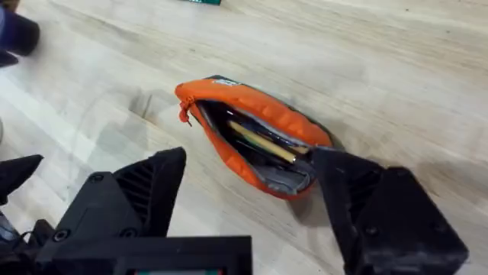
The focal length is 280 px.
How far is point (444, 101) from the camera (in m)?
0.313
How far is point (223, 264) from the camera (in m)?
0.100
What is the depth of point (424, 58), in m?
0.328
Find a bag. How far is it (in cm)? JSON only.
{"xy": [263, 136], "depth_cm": 34.7}
